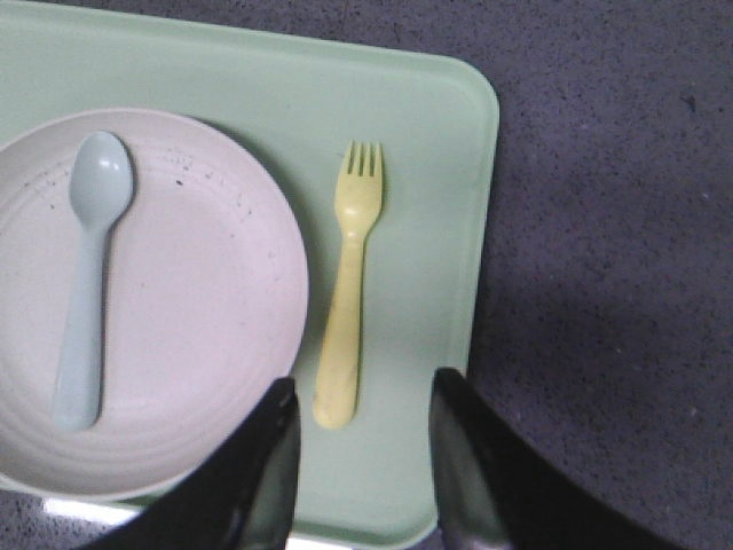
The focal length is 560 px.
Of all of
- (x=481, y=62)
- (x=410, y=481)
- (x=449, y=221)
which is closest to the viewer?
(x=410, y=481)

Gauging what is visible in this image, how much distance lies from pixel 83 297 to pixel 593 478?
27.7 centimetres

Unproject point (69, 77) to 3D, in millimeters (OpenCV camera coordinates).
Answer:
(-169, -106, 327)

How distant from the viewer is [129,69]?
32.8 centimetres

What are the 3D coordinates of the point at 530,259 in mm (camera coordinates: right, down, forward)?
(92, -1, 311)

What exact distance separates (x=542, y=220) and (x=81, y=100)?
0.270 meters

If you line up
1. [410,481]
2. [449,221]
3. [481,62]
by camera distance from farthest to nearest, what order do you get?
[481,62] → [449,221] → [410,481]

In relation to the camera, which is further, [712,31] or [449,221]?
[712,31]

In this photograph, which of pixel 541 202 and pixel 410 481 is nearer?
pixel 410 481

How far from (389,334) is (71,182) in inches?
7.43

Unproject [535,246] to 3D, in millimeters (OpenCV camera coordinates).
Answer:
(95, -8, 313)

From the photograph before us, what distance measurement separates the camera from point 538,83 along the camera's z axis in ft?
1.088

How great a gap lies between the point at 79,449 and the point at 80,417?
0.050ft

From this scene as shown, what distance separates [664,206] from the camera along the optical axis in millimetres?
317

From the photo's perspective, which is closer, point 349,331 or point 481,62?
point 349,331

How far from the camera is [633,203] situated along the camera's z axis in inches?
12.51

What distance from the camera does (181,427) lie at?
0.283 meters

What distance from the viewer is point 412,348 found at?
0.299 meters

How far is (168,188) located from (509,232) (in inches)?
7.47

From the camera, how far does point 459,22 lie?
33.8cm

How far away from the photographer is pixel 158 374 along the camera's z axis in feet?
0.962

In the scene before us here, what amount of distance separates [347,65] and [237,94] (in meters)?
0.066

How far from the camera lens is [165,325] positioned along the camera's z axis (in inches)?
11.75
